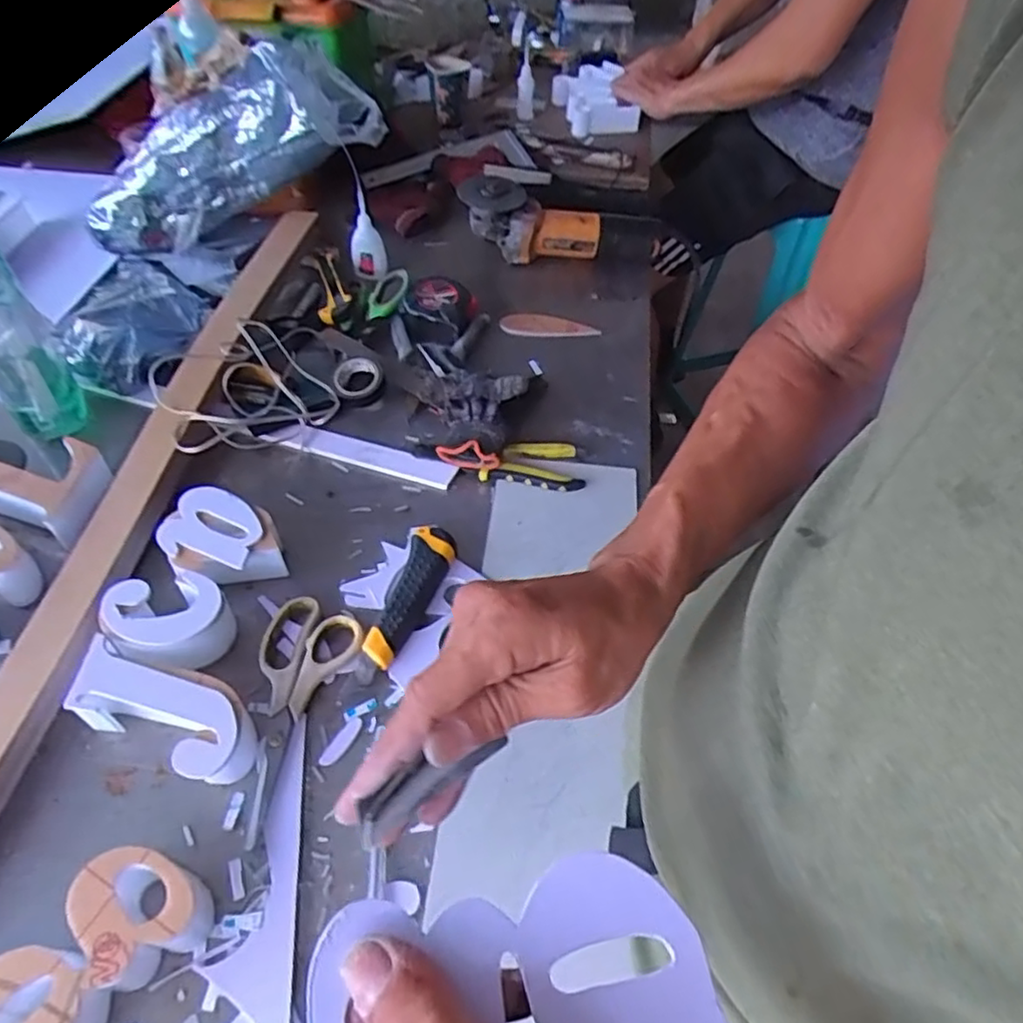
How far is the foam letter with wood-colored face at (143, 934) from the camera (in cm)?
40.8
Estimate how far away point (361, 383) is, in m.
0.726
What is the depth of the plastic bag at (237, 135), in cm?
86.7
